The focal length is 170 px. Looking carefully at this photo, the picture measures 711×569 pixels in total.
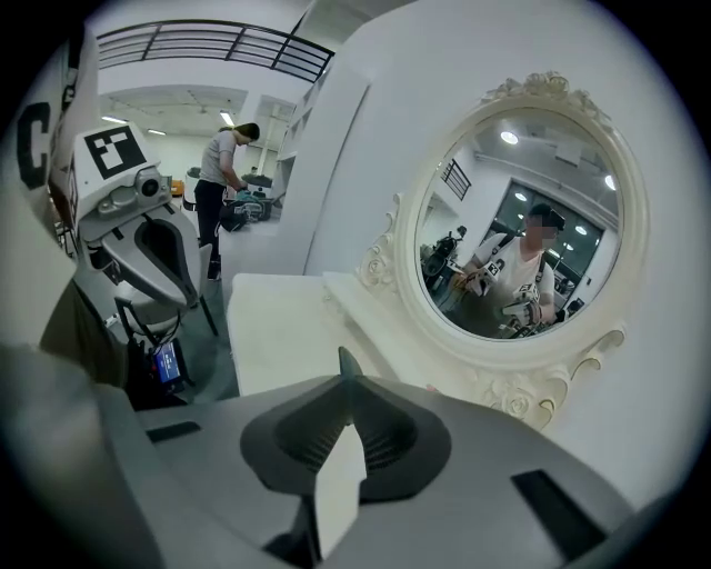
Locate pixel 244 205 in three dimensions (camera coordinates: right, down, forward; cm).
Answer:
(-76.7, -62.9, 100.1)

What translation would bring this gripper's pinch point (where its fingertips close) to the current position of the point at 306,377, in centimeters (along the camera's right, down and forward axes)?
(-9.4, 13.3, 23.3)

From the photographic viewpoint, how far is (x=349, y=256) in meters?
0.776

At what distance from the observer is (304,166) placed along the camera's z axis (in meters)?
0.822

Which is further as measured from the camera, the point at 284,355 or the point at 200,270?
the point at 200,270

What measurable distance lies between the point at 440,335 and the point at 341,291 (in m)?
0.305

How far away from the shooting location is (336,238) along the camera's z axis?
0.888 meters

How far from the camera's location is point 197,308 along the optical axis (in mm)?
1118

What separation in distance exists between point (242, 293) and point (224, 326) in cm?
95.7

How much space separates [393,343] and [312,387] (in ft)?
1.112

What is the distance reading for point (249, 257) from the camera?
38.56 inches

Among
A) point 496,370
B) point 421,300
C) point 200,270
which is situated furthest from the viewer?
point 200,270

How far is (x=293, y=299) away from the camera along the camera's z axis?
1.801 feet

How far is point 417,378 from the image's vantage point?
32.6 cm

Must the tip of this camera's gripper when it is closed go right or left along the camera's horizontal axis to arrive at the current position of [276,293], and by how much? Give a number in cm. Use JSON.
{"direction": "left", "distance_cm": 25.0}

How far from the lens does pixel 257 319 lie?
1.378ft

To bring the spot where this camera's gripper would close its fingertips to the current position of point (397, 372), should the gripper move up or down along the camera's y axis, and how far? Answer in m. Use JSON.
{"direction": "down", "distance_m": 0.118}

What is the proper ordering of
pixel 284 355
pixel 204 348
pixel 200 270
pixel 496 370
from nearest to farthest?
pixel 496 370
pixel 284 355
pixel 200 270
pixel 204 348

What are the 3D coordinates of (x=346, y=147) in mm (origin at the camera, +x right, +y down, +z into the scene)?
(-36, -875, 821)

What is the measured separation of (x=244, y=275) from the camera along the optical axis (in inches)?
21.89

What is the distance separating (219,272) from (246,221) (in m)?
0.964

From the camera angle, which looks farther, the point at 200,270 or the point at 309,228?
the point at 309,228

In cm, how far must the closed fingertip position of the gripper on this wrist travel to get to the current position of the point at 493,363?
33.4

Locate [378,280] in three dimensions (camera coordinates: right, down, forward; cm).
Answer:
(8.4, -3.9, 53.2)

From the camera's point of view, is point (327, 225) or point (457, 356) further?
point (327, 225)

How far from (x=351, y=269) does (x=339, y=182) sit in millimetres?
552

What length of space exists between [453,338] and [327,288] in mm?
395
